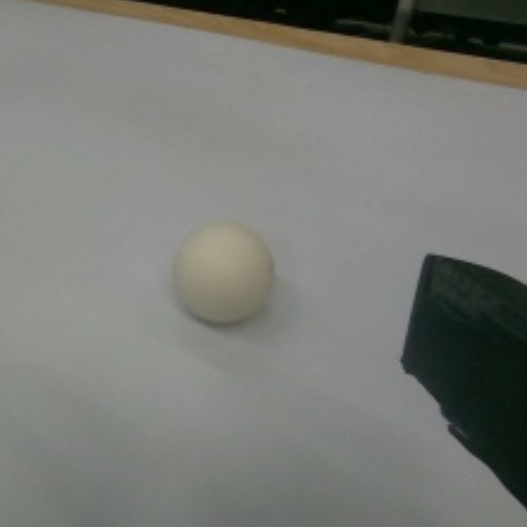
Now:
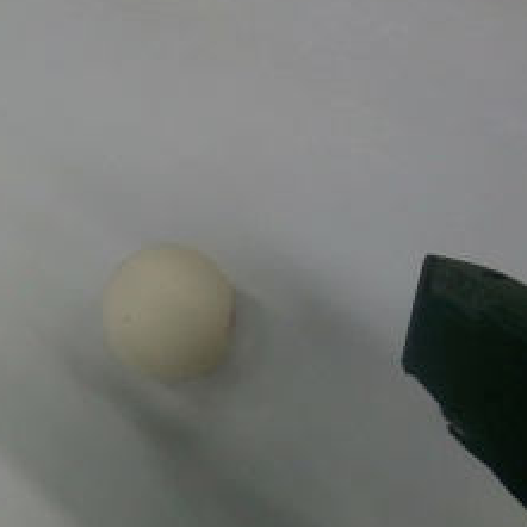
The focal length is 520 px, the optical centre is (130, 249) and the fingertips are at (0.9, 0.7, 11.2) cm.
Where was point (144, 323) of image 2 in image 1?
[212, 266]
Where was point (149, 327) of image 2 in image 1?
[215, 270]
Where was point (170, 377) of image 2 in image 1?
[220, 319]
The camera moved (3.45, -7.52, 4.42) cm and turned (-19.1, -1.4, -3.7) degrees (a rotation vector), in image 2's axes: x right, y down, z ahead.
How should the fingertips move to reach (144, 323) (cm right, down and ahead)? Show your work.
Match in image 1: (212, 266)
Lens distortion: small
Without the rotation = (212, 266) rotated by (19.1, 1.4, 3.7) degrees = (234, 94)
Disparity in y = 94 - 323 = -229 px
Pixels from centre = 94 - 249 = -155 px
Depth = (focal length * move down - pixels from centre * move ahead) / disparity = (520 * (-7.52) - (-155) * 4.42) / (-229) = (-3910.4 - (-685.1)) / (-229) = -3225.3 / (-229) = 14.1 cm
Right of the camera = (x - centre x) * depth / focal length = (144 - 130) * 14.1 / 520 = 0.4 cm
Down from the camera = (y - centre y) * depth / focal length = (323 - 249) * 14.1 / 520 = 2.0 cm
Offset = (right, down, depth) - fingertips = (0.4, 2.0, 14.1) - (0.9, 0.7, 11.2) = (-0.5, 1.3, 2.9) cm
Would the fingertips close on that exact spot? no
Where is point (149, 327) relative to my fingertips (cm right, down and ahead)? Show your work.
Match in image 1: (215, 270)
Lens distortion: small
Without the rotation = (215, 270) rotated by (19.1, 1.4, 3.7) degrees = (236, 98)
Disparity in y = 98 - 327 = -229 px
Pixels from centre = 98 - 249 = -151 px
Depth = (focal length * move down - pixels from centre * move ahead) / disparity = (520 * (-7.52) - (-151) * 4.42) / (-229) = (-3910.4 - (-667.42)) / (-229) = -3242.98 / (-229) = 14.2 cm
Right of the camera = (x - centre x) * depth / focal length = (149 - 130) * 14.2 / 520 = 0.5 cm
Down from the camera = (y - centre y) * depth / focal length = (327 - 249) * 14.2 / 520 = 2.1 cm
Offset = (right, down, depth) - fingertips = (0.5, 2.1, 14.2) - (0.9, 0.7, 11.2) = (-0.4, 1.4, 3.0) cm
Would the fingertips close on that exact spot? no
